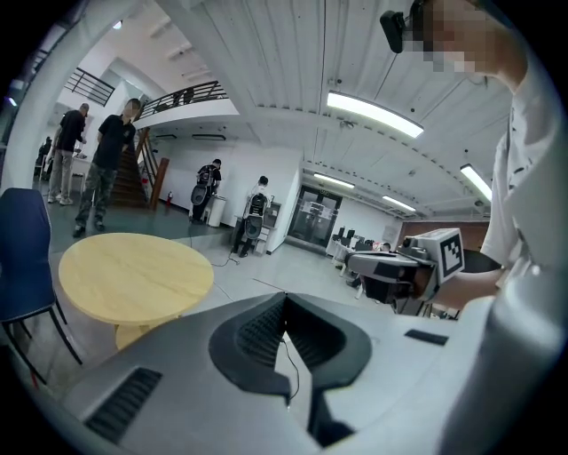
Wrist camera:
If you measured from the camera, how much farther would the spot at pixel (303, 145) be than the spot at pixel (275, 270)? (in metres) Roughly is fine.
0.5 m
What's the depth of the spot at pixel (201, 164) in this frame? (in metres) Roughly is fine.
3.6 m
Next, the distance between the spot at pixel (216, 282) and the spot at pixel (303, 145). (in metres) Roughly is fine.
3.5 m
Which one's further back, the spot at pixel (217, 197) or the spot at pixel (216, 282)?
the spot at pixel (217, 197)
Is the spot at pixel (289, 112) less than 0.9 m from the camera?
no
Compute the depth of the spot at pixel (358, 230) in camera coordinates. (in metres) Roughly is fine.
4.9 m
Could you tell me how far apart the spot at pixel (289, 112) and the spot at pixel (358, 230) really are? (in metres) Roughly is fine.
4.7 m
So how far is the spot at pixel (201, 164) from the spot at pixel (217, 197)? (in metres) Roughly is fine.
1.7 m
